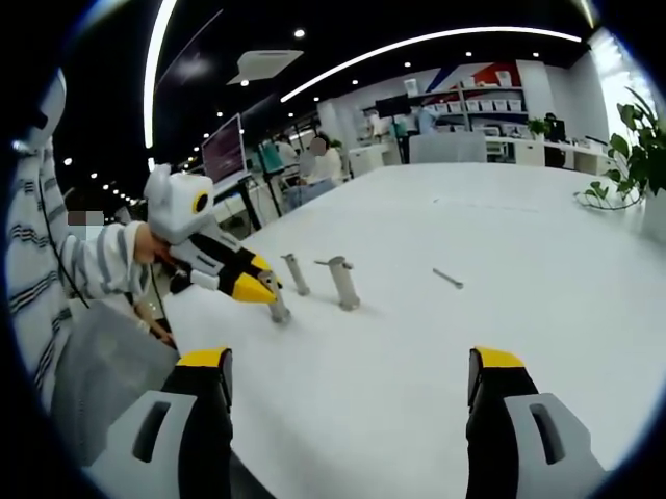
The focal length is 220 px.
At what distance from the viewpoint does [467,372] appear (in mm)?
147

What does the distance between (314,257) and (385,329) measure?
0.223 metres

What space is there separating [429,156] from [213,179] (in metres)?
1.061

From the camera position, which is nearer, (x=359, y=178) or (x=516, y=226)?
(x=516, y=226)

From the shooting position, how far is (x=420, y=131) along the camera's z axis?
12.208 ft

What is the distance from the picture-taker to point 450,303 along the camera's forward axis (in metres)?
0.224

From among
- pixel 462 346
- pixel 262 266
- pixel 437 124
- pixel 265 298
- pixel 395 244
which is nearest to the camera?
pixel 462 346

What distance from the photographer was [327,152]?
2373 millimetres

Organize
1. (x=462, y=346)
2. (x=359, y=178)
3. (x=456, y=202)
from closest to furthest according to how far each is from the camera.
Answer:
(x=462, y=346) < (x=456, y=202) < (x=359, y=178)

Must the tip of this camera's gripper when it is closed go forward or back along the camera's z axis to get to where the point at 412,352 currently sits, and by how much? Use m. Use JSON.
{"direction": "forward", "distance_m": 0.059}

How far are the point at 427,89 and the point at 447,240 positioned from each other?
563.0 cm

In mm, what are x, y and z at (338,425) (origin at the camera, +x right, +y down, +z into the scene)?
(-4, 138, 138)

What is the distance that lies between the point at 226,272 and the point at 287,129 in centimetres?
615.1

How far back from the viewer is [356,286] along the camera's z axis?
299mm

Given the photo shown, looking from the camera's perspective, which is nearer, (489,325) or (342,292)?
(489,325)

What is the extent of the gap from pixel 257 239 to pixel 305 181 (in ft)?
6.792

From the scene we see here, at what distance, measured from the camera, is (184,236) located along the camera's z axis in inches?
7.68

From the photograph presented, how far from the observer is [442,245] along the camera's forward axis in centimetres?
32.8

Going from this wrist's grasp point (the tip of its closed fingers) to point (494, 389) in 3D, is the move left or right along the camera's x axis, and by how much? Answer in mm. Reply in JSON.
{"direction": "right", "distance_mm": 56}

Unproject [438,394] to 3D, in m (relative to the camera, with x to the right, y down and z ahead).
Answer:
(0.076, 0.113, 0.140)

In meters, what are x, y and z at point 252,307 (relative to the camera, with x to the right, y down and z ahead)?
(-0.142, 0.082, 0.315)

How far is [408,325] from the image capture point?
8.48 inches

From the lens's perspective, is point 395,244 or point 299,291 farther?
point 395,244

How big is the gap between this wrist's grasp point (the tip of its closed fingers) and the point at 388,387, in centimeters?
7.1

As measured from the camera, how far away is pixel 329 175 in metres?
2.414

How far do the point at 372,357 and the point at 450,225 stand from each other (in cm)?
30.0

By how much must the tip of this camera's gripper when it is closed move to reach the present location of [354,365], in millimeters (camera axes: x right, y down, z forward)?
(6, 43, 65)
